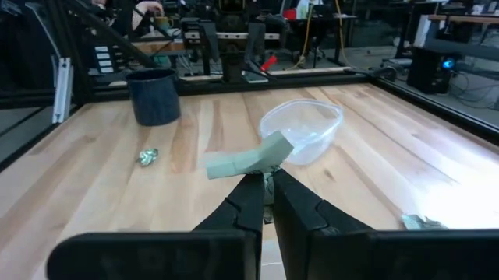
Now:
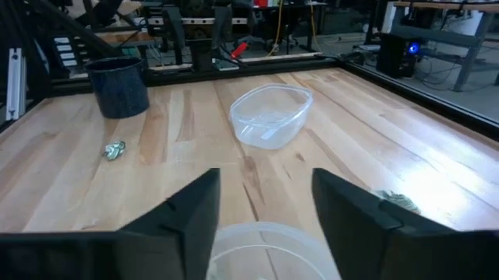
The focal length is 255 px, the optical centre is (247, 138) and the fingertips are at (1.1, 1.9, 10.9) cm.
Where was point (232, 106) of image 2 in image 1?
[262, 120]
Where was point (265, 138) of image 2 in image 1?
[293, 153]
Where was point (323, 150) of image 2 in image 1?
[352, 169]
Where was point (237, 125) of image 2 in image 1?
[266, 139]
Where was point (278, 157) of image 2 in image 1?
[307, 173]
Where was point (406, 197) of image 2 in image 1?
[442, 224]
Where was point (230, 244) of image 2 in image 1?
[268, 258]
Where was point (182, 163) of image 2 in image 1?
[211, 174]
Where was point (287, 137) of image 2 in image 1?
[316, 153]
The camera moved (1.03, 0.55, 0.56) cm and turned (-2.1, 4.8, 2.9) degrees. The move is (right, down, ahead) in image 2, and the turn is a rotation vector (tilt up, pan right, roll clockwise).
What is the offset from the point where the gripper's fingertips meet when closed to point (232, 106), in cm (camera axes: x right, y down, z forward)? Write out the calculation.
Match in image 1: (262, 120)
Lens distortion: small
With the camera's turn undone = (262, 120) rotated by (2.1, -4.8, -2.9) degrees = (239, 110)
Disparity in x = 239 − 232 = 7 px, too small to triangulate
Depth by eye ≈ 36.9 cm
Right of the camera = (x − centre x) × depth ÷ focal length = (232 − 247) × 36.9 ÷ 255 = -2.2 cm
Down from the camera = (y − centre y) × depth ÷ focal length = (106 − 138) × 36.9 ÷ 255 = -4.6 cm
From the fingertips = (right, down, depth) − fingertips = (-2.2, -4.6, 36.9) − (1.1, 1.9, 10.9) = (-3.3, -6.5, 26.0) cm
Between the fingers? no
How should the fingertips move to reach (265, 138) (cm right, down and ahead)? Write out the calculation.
Match in image 1: (293, 153)
Lens distortion: small
With the camera's turn undone = (293, 153) rotated by (2.1, -4.8, -2.9) degrees = (272, 142)
Disparity in x = 272 − 265 = 7 px, too small to triangulate
Depth by eye ≈ 35.1 cm
Right of the camera = (x − centre x) × depth ÷ focal length = (265 − 247) × 35.1 ÷ 255 = 2.5 cm
Down from the camera = (y − centre y) × depth ÷ focal length = (138 − 138) × 35.1 ÷ 255 = 0.0 cm
From the fingertips = (right, down, depth) − fingertips = (2.5, 0.0, 35.1) − (1.1, 1.9, 10.9) = (1.4, -1.9, 24.2) cm
Between the fingers? no
